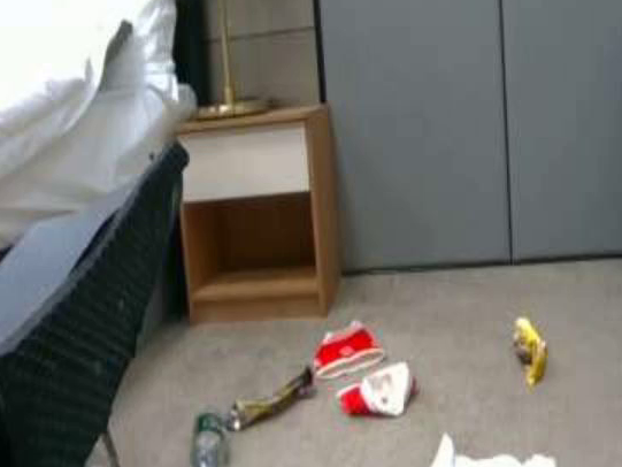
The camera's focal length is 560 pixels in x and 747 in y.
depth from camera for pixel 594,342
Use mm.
approximately 1174 millimetres

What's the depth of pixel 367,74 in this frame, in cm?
approximately 170.6 centimetres

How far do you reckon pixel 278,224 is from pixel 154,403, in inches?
approximately 26.7 inches

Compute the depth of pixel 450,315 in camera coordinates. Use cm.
approximately 143.2 centimetres

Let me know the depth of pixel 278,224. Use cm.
approximately 184.5 centimetres

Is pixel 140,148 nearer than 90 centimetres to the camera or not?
no

